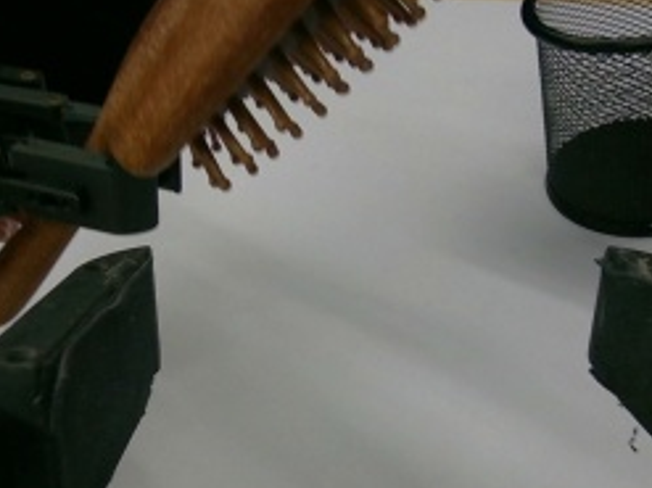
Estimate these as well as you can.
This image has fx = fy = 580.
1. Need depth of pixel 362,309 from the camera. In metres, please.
0.276 m.
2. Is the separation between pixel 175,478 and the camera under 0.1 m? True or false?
False.
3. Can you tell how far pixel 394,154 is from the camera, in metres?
0.360 m.
